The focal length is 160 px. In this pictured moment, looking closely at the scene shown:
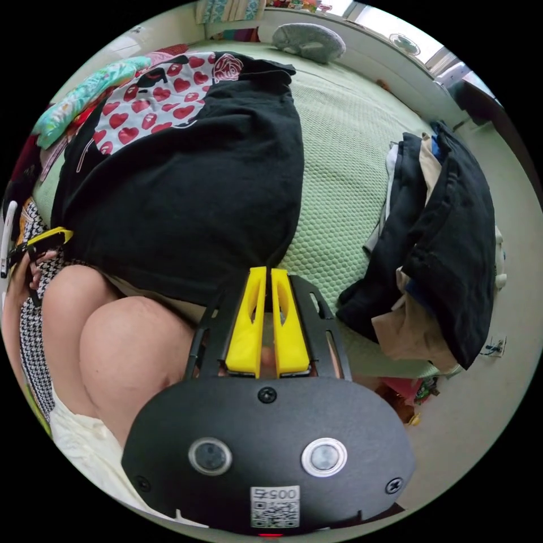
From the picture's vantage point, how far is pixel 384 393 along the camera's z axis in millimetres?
619

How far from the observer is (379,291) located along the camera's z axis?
0.430 feet

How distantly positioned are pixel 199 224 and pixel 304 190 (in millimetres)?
127

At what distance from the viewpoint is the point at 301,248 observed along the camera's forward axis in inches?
6.48

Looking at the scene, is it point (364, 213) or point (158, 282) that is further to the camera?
point (364, 213)

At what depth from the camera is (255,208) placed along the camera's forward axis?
154 mm

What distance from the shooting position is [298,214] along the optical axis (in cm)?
16.0

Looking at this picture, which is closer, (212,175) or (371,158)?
(212,175)

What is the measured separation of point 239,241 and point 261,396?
133 millimetres

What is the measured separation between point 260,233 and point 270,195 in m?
0.046

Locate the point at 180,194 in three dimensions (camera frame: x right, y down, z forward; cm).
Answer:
(-10.4, -9.1, 14.6)

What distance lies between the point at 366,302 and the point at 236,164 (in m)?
0.211

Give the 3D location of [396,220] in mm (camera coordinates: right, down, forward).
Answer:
(135, -60, 136)

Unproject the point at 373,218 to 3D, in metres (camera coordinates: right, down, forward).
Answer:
(0.136, -0.077, 0.181)

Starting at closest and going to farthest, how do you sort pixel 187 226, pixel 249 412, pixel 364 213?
pixel 249 412, pixel 187 226, pixel 364 213

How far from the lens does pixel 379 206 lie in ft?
0.604

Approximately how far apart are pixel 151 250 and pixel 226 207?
3.80 inches

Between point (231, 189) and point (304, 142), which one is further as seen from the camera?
point (304, 142)

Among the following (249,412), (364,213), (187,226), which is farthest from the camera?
(364,213)

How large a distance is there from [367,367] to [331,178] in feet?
0.930

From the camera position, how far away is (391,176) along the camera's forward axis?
0.183 m

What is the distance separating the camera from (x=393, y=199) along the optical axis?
0.536 feet

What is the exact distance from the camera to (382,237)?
13.9 cm
